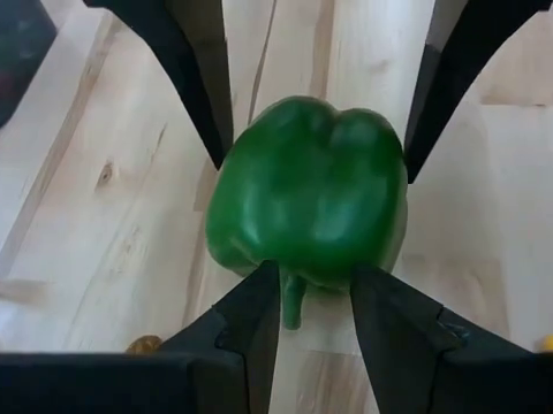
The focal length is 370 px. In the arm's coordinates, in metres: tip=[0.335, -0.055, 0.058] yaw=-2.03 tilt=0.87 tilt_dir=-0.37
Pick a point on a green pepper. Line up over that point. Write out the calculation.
Green pepper: pixel (308, 208)
Going straight down, the gripper lands at: (317, 285)
Offset right in the image ~ -0.002 m
Offset up in the image ~ 0.022 m
Image right, in the arm's axes = (cos(yaw), sin(yaw)) = (cos(-2.03), sin(-2.03)) = (-0.443, -0.896)
Image up, in the arm's axes = (-sin(yaw), cos(yaw)) = (0.896, -0.443)
Move = offset right * image right + offset up * image up = -0.002 * (-0.443, -0.896) + 0.022 * (0.896, -0.443) = (0.021, -0.008) m
Target = tip + move = (0.335, -0.055) + (0.021, -0.008) = (0.356, -0.063) m
Length of the move = sqrt(0.021**2 + (-0.008)**2) = 0.022 m
Lined up to begin with (within 0.02 m)? 0.022 >= 0.02, so no
